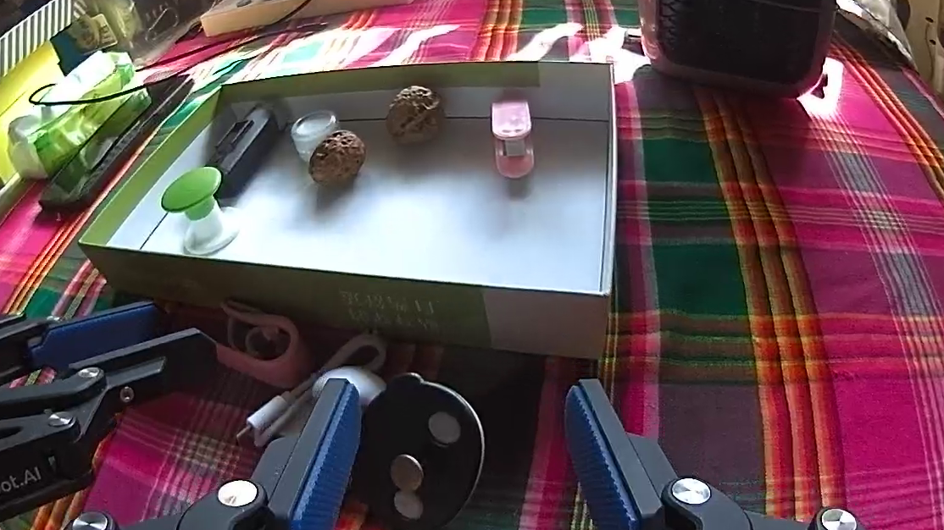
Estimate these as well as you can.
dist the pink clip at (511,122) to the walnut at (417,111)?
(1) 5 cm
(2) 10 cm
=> 1
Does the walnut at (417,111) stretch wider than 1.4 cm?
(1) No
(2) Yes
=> 2
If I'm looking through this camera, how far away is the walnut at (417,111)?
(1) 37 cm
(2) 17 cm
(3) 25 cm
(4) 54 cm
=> 3
